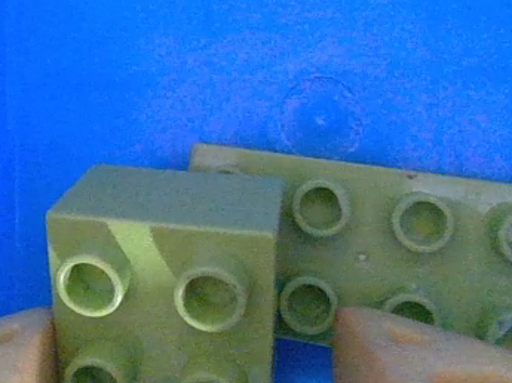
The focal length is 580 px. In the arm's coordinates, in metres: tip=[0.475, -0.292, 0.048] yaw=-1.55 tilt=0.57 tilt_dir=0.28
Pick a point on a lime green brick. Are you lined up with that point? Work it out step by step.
Lime green brick: at (163, 273)
Where the gripper would land: (198, 339)
Gap right in the picture ≈ -0.002 m
Gap up in the picture ≈ 0.013 m
Picture right, in the arm's axes = (cos(yaw), sin(yaw)) = (cos(-1.55), sin(-1.55)) = (0.021, -1.000)
Picture up, in the arm's axes = (-sin(yaw), cos(yaw)) = (1.000, 0.021)
Move = gap right · picture right + gap up · picture up = -0.002 · (0.021, -1.000) + 0.013 · (1.000, 0.021) = (0.013, 0.002) m
Target = tip + move = (0.475, -0.292) + (0.013, 0.002) = (0.488, -0.290) m
Distance to move = √(0.013² + 0.002²) = 0.013 m
Lined up (within 0.02 m)? 0.013 < 0.02, so yes
